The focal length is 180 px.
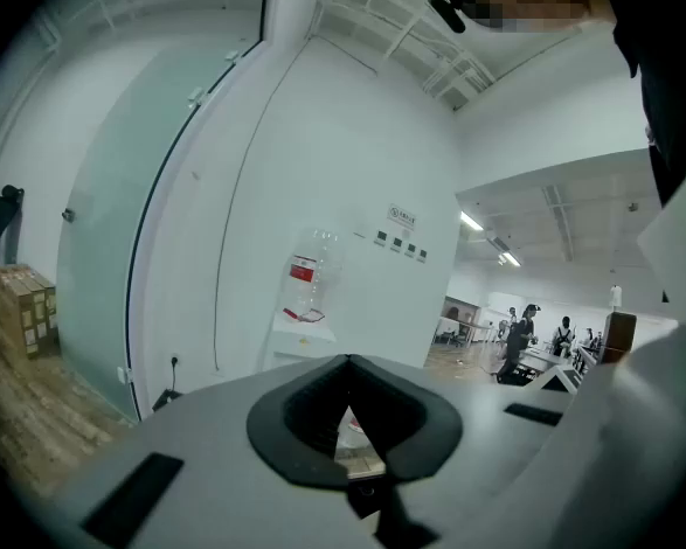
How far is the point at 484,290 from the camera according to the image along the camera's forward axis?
15.105ft

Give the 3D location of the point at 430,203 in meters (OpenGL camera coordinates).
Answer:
(0.661, 0.538, -1.193)

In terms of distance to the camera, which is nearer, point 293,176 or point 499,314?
point 293,176

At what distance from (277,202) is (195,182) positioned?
0.457 m

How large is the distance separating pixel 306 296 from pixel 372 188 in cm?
75.8

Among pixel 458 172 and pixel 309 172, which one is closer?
pixel 309 172

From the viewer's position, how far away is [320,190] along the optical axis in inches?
36.40

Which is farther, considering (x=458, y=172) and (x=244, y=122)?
(x=458, y=172)

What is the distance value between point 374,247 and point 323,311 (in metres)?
0.495

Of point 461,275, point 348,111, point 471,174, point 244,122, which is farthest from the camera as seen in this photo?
point 461,275

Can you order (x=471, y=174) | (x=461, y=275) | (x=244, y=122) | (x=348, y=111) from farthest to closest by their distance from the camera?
(x=461, y=275), (x=471, y=174), (x=348, y=111), (x=244, y=122)

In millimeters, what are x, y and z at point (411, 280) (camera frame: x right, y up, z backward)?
(484, -46, -1185)

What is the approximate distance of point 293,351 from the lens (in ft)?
2.367

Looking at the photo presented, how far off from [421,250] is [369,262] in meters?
0.429

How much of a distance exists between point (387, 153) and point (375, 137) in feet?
0.455

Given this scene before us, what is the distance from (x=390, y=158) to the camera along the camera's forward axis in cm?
105.1

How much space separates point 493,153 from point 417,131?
0.646m

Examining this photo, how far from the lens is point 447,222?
4.155ft

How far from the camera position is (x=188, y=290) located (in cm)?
73.7

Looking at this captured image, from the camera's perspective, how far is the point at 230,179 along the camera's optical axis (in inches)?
30.01

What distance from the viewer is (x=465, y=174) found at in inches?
47.47

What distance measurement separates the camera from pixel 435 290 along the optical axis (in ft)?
4.184

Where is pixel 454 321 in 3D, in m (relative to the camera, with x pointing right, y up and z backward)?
(3.129, -1.352, -4.386)
